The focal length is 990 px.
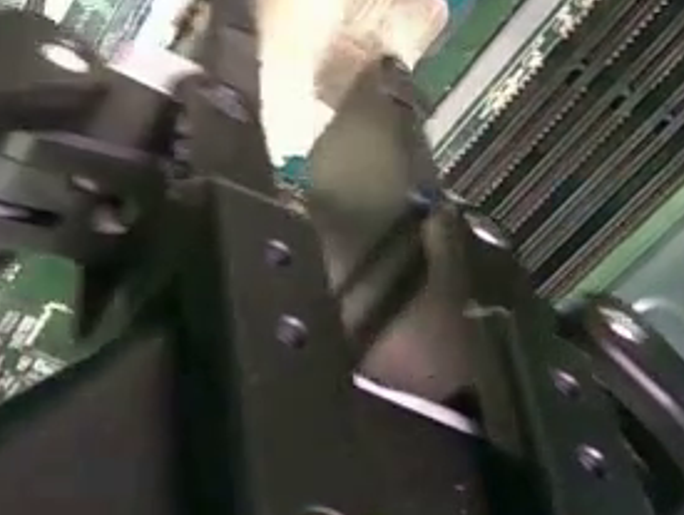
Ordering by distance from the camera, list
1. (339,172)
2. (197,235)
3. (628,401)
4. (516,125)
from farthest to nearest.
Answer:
(516,125) → (339,172) → (628,401) → (197,235)

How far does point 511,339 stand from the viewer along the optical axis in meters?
0.10

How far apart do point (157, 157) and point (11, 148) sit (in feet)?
0.05

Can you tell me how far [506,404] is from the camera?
0.10 meters

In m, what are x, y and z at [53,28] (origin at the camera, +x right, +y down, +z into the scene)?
(-0.033, -0.026, 0.110)

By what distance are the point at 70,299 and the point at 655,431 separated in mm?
131

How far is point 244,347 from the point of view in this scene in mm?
77

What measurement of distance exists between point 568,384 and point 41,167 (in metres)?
0.06

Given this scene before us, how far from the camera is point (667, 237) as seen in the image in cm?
20.2

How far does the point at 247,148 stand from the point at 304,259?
2.2cm

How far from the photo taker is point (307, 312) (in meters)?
0.09

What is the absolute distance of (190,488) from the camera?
7.1 cm

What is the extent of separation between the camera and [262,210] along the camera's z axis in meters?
0.10

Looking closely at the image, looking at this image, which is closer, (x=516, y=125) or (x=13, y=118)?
(x=13, y=118)

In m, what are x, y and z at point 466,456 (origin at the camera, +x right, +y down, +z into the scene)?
(0.011, 0.018, 0.093)

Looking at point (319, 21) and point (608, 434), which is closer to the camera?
point (608, 434)

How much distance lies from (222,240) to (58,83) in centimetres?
3.0

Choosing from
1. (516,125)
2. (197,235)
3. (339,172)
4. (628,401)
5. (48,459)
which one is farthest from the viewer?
(516,125)

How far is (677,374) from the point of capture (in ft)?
0.39

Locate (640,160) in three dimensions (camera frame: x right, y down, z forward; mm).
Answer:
(55, -18, 189)

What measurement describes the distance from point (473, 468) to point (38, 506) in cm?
4.2

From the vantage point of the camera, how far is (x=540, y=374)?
9.9cm

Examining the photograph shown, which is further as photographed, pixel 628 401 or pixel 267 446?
pixel 628 401
